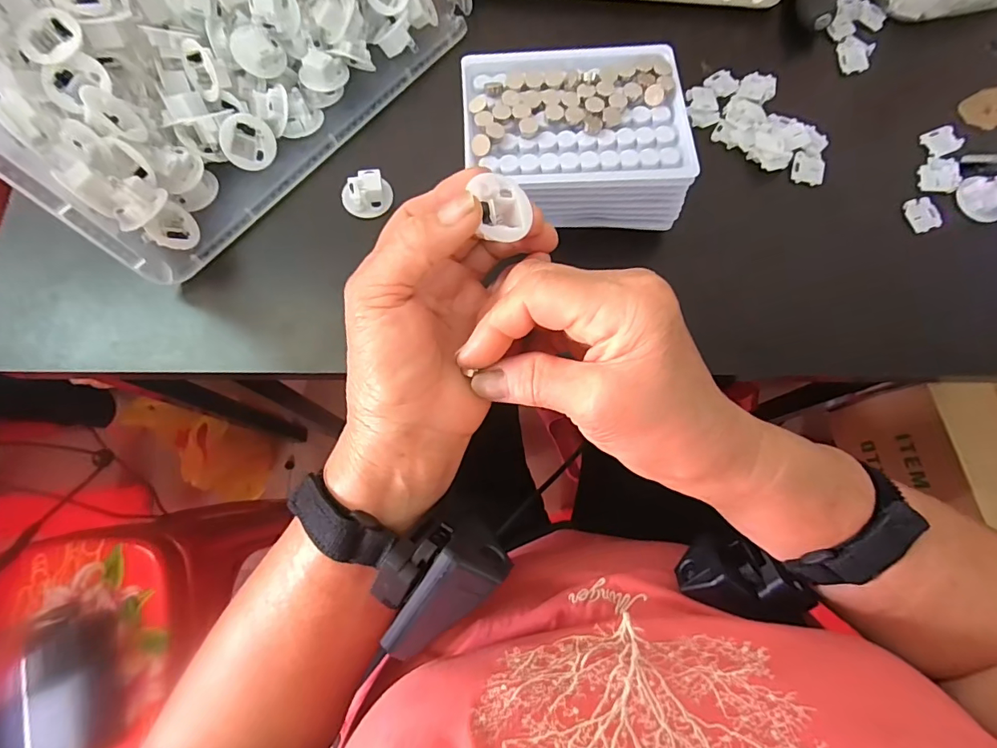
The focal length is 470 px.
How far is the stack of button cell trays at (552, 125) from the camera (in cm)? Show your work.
Opposite edges: (463, 139), (694, 139)
Actual span ≈ 14.6 cm
Span in pixels = 694 − 463 = 231 px
Distance from the camera = focal length × actual span ÷ span in pixels = 470 × 14.6 ÷ 231 = 29.7 cm
